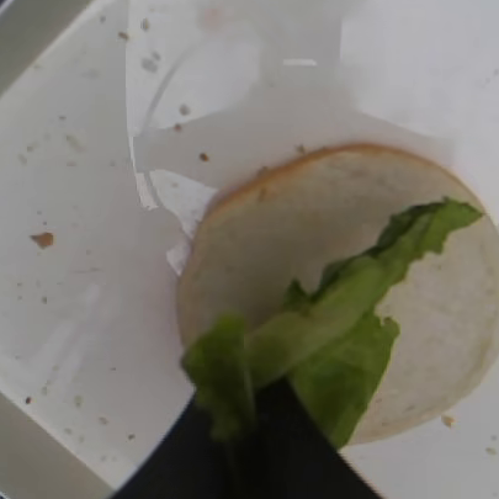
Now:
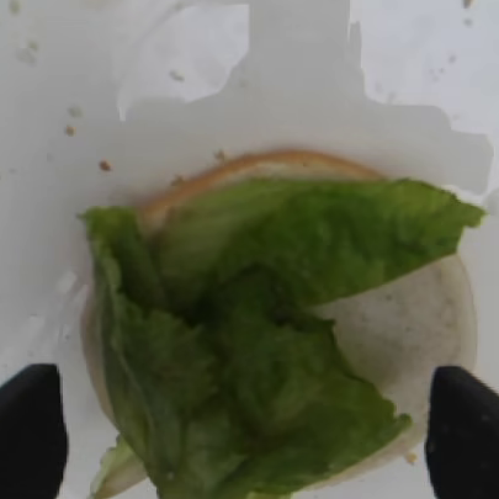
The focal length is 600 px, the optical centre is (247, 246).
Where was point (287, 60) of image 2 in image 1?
[361, 71]
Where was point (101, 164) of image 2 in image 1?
[201, 156]
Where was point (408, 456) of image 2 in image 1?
[445, 418]
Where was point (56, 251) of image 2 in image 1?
[155, 229]
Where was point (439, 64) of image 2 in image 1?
[484, 76]
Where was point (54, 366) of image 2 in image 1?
on the gripper
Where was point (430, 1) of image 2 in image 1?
[479, 26]
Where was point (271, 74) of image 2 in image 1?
[348, 82]
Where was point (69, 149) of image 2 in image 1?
[176, 142]
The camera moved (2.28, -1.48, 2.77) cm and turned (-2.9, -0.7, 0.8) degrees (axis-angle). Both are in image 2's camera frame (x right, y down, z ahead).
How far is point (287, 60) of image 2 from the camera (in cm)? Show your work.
Same point in image 1: (361, 71)
Lens distortion: small
Without the rotation = (361, 71) rotated by (2.9, 0.7, -0.8) degrees = (368, 35)
Parallax in x = 368 - 287 = 81 px
Pixels from centre = 368 - 247 = 121 px
Depth = (focal length × move right - pixels from centre × move ahead) / parallax = (600 × 2.28 - 121 × 2.77) / 81 = (1368 - 335.17) / 81 = 1032.83 / 81 = 12.8 cm
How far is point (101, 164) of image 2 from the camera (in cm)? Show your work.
Same point in image 1: (201, 156)
Lens distortion: small
Without the rotation = (201, 156) rotated by (2.9, 0.7, -0.8) degrees = (207, 125)
Parallax in x = 207 - 101 = 106 px
Pixels from centre = 207 - 247 = -40 px
Depth = (focal length × move right - pixels from centre × move ahead) / parallax = (600 × 2.28 - (-40) × 2.77) / 106 = (1368 - (-110.8)) / 106 = 1478.8 / 106 = 14.0 cm
